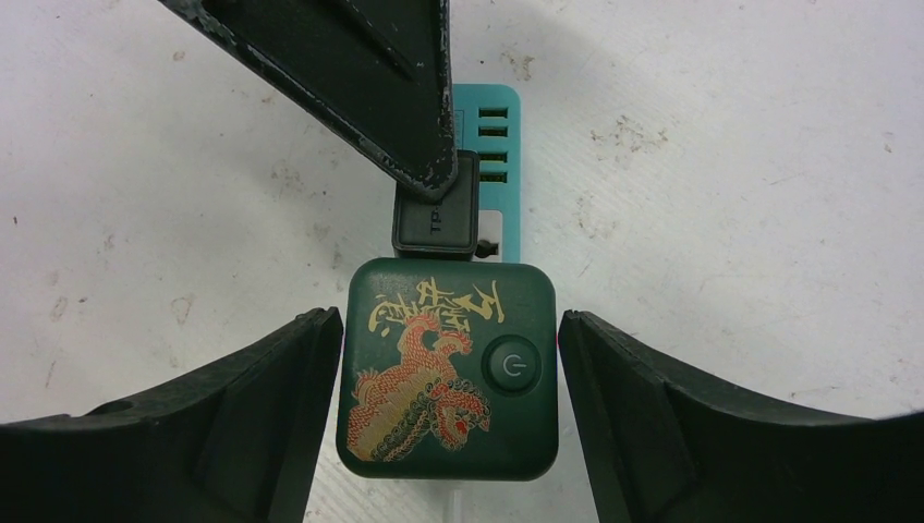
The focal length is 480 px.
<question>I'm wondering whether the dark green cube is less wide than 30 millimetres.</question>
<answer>no</answer>
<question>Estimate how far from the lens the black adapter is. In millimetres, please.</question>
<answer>approximately 143 millimetres</answer>
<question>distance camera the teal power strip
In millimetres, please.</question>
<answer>approximately 211 millimetres</answer>
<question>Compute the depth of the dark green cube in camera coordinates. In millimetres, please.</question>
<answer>approximately 115 millimetres</answer>
